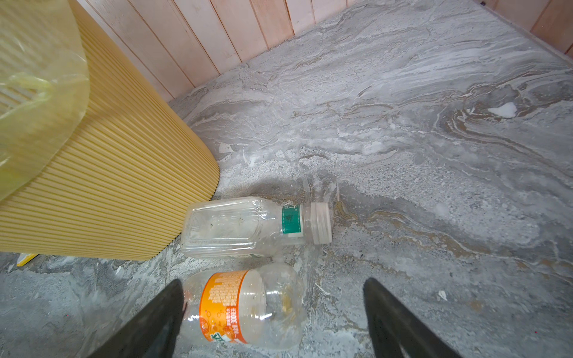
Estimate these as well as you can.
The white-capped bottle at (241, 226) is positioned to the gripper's left.
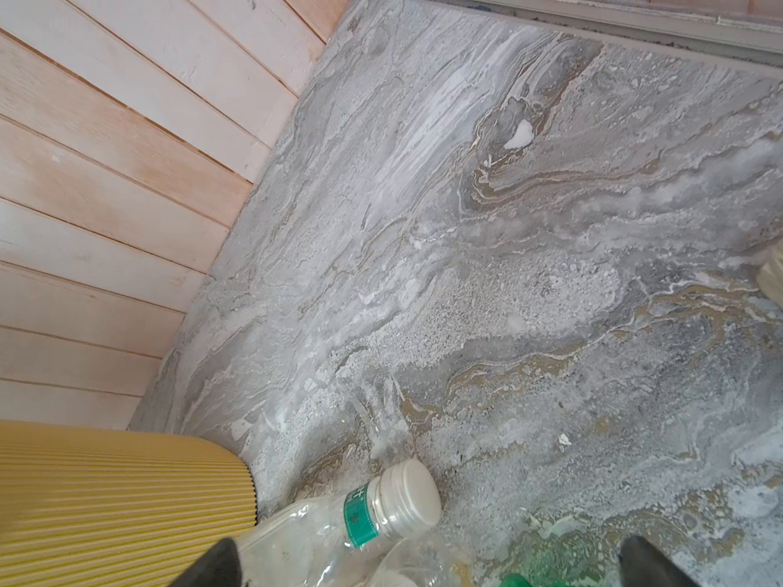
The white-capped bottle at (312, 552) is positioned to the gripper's left.
